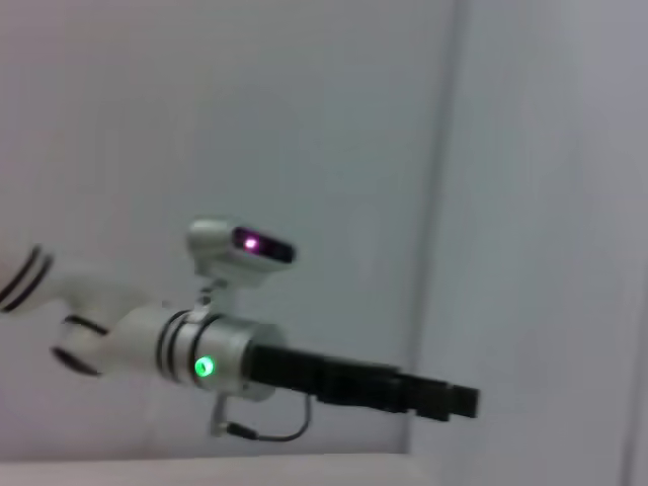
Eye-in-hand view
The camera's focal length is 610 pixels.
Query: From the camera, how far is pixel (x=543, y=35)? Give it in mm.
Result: 786
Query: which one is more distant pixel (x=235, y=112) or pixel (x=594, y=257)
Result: pixel (x=235, y=112)
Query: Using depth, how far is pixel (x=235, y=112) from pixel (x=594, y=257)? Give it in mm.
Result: 481
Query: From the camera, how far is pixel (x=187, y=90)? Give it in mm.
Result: 798
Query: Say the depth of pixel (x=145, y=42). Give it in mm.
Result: 772
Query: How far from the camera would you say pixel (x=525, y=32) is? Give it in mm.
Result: 816
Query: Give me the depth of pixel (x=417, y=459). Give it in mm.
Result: 942
